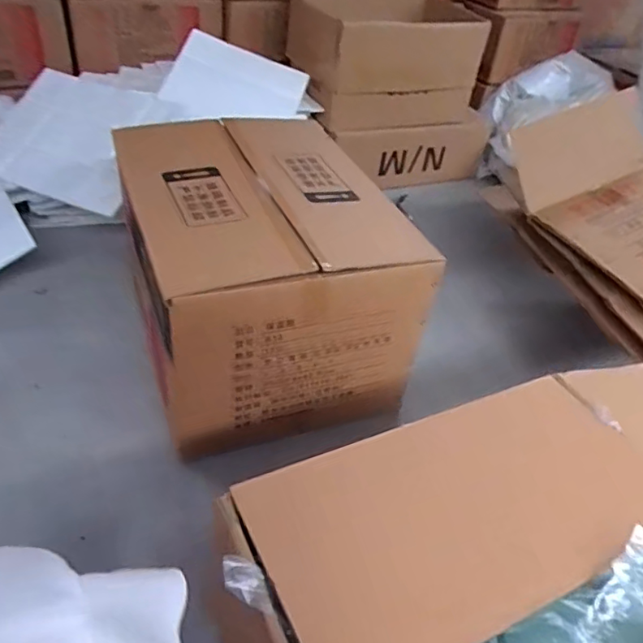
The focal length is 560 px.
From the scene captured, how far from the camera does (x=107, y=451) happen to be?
51.30 inches

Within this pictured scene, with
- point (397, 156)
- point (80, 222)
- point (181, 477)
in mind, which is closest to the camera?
point (181, 477)

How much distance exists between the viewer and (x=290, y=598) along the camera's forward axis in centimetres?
67.8

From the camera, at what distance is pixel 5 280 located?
1.48 metres

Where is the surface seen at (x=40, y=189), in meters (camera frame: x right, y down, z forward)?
(-0.759, -0.356, 1.517)

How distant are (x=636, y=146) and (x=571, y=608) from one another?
142.2 centimetres

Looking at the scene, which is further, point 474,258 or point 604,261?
point 474,258

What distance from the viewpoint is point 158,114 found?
59.92 inches

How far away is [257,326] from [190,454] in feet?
1.23

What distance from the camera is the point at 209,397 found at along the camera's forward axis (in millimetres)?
1087

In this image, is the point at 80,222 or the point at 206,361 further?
the point at 80,222

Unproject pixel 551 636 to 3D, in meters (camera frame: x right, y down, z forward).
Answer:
(0.223, 0.305, 0.544)

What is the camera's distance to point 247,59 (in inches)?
71.08

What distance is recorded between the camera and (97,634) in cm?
19.7

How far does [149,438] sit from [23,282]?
552 millimetres

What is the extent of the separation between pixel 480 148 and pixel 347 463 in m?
1.96

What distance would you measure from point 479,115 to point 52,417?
6.241 ft

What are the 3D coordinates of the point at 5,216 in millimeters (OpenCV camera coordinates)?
(-782, -260, 1390)

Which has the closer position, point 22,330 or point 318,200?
point 318,200

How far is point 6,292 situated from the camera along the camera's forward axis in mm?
1460

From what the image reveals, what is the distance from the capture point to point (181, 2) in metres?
1.96

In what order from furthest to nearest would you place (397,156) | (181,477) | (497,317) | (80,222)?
1. (397,156)
2. (80,222)
3. (497,317)
4. (181,477)

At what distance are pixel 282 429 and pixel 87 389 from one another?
524mm
